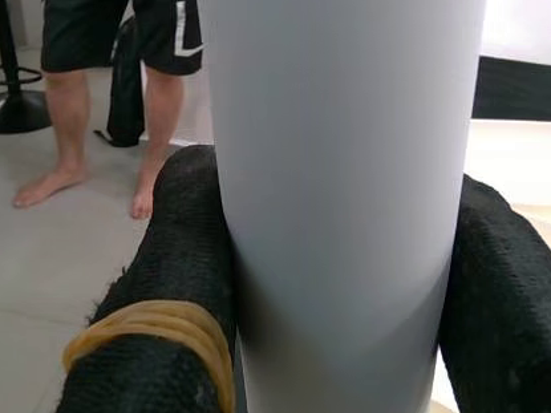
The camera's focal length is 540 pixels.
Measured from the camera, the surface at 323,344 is 2.9 inches away.
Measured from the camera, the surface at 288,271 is 2.7 inches away.
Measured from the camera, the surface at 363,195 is 2.4 inches away.
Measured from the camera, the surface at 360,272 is 2.6 inches away.
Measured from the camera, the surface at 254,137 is 2.4 inches away.
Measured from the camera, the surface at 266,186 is 2.5 inches away.
